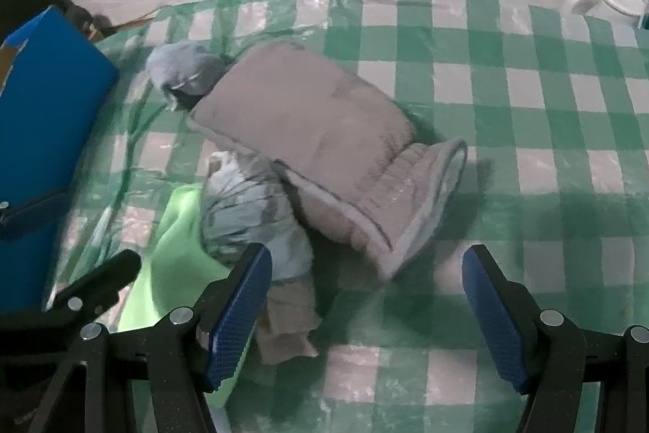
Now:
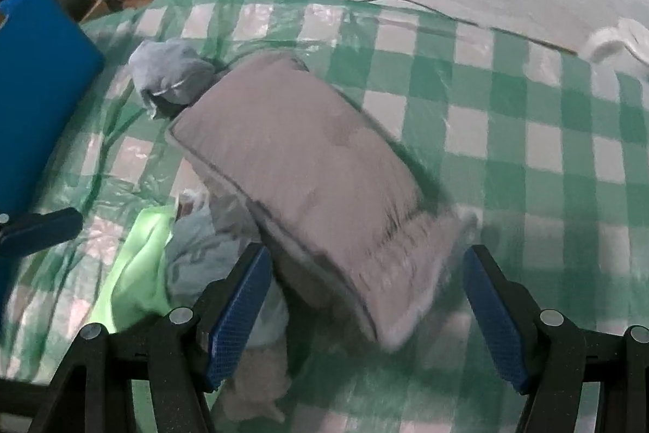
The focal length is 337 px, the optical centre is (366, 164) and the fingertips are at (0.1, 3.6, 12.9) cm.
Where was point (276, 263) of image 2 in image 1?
[298, 208]
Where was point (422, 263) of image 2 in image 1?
[421, 178]
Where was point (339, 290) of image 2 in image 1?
[354, 215]
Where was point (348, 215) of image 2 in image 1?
[354, 151]
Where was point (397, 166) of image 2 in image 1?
[391, 109]
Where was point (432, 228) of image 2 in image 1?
[427, 152]
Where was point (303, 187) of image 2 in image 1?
[313, 136]
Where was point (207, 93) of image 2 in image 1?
[219, 83]
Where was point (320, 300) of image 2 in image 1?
[340, 232]
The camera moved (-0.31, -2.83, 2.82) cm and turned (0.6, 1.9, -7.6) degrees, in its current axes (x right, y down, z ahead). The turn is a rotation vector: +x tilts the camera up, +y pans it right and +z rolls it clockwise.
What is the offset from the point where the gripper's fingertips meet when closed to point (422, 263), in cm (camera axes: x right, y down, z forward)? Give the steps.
Match in image 1: (421, 178)
Lens distortion: small
Without the rotation = (421, 178) rotated by (-0.6, -1.9, 7.6) degrees = (407, 188)
Disparity in y = 188 - 263 = -75 px
Pixels from centre = 188 - 164 = 24 px
Depth = (focal length * move down - pixels from centre * move ahead) / disparity = (337 * (-2.83) - 24 * 2.82) / (-75) = (-953.71 - 67.68) / (-75) = -1021.39 / (-75) = 13.6 cm
Right of the camera = (x - centre x) * depth / focal length = (422 - 366) * 13.6 / 337 = 2.3 cm
Down from the camera = (y - centre y) * depth / focal length = (263 - 164) * 13.6 / 337 = 4.0 cm
Offset = (right, down, depth) - fingertips = (2.3, 4.0, 13.6) - (0.1, 3.6, 12.9) = (2.2, 0.4, 0.7) cm
Is that point where the fingertips would close? maybe
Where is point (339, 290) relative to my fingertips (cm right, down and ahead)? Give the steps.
Match in image 1: (354, 215)
Lens distortion: too large to triangulate
Estimated depth ~ 13.8 cm
Right of the camera ~ -1.1 cm
Down from the camera ~ 5.4 cm
Offset = (right, down, depth) - fingertips = (-1.1, 5.4, 13.8) - (0.1, 3.6, 12.9) = (-1.2, 1.8, 0.9) cm
Is that point where the fingertips would close? no
